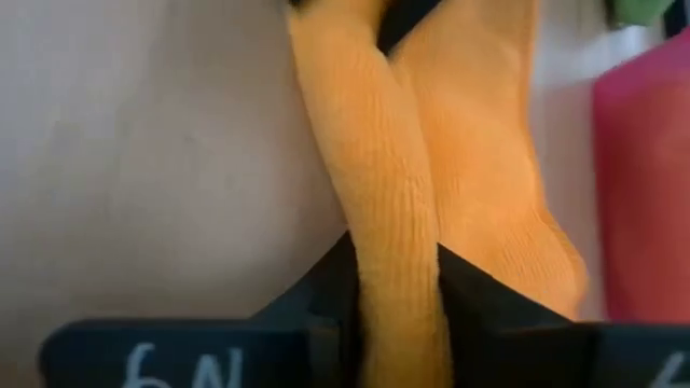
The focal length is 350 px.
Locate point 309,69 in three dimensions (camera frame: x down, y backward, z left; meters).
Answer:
(-0.036, -0.103, 0.010)

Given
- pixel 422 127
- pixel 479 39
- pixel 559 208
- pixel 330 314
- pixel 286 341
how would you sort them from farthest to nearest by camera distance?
pixel 559 208
pixel 479 39
pixel 422 127
pixel 330 314
pixel 286 341

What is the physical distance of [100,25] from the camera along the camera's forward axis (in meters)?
0.080

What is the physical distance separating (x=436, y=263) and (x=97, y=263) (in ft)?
0.242

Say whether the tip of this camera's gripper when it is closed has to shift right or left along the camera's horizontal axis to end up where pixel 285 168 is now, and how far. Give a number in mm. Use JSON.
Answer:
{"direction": "left", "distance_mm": 28}

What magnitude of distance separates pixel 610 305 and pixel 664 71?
14.3cm

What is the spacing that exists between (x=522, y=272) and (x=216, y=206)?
116 millimetres

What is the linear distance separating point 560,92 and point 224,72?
205 mm

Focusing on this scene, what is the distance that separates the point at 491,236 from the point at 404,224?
0.065m

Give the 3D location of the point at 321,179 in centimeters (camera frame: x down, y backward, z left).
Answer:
(-0.4, -10.6, 0.7)

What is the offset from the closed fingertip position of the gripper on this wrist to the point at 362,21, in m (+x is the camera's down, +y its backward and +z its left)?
(-0.073, -0.002, 0.005)

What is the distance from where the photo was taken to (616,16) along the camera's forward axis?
26.8 cm

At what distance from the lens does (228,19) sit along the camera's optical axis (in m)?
0.098

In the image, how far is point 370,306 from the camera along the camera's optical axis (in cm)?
7.9

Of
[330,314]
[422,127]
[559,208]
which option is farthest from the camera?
[559,208]

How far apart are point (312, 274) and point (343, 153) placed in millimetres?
34

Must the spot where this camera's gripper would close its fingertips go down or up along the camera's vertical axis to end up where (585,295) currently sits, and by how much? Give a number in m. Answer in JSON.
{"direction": "down", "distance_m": 0.040}

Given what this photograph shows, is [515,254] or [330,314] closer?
[330,314]

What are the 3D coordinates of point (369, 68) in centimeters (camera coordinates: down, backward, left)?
(-3.6, -10.3, -0.7)

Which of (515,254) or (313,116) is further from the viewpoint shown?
(515,254)

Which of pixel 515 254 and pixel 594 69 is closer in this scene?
pixel 515 254

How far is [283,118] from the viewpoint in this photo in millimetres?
102

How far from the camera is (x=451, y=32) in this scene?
0.477 feet

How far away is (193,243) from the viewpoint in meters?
0.085

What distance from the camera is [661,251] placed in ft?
0.623

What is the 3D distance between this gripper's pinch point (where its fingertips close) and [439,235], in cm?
2.2

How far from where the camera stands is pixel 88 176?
0.075 meters
